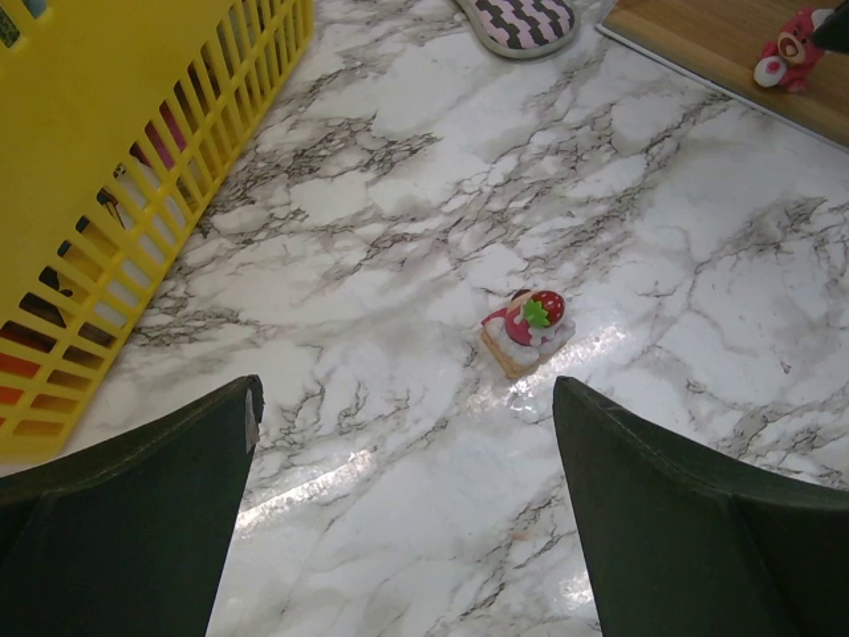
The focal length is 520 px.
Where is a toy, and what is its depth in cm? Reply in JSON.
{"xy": [523, 335], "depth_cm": 31.0}
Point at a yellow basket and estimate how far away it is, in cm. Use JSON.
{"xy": [134, 102], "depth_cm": 25.6}
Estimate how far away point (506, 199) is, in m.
0.395
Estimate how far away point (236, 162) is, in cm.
39.7
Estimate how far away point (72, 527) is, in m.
0.071
